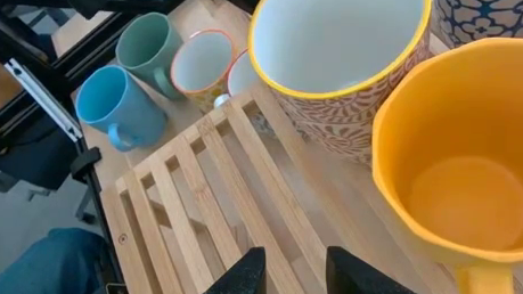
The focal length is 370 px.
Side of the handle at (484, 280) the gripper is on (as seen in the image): left
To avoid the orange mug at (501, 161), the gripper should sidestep left.
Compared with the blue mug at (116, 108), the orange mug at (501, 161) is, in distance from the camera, closer.
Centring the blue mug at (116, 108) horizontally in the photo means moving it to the right.
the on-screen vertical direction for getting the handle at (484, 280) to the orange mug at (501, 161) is up
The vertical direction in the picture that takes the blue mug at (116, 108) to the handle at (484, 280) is down.
